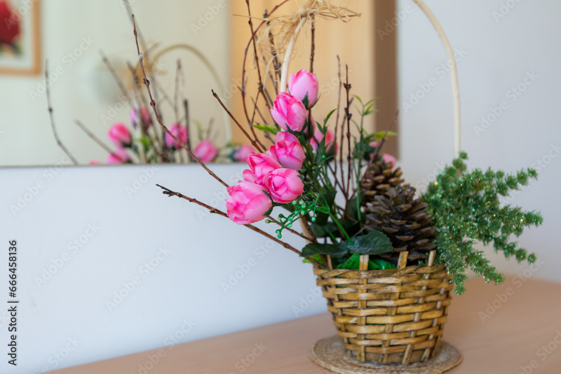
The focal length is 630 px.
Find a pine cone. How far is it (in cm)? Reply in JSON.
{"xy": [402, 221], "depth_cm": 60.8}
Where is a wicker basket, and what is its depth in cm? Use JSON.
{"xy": [389, 309], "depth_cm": 60.9}
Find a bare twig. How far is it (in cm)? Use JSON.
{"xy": [157, 115], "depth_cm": 54.8}
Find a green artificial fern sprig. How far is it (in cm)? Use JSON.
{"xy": [477, 219], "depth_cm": 62.3}
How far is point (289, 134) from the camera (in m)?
0.582
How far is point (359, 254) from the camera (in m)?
0.623
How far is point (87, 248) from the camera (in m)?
0.678
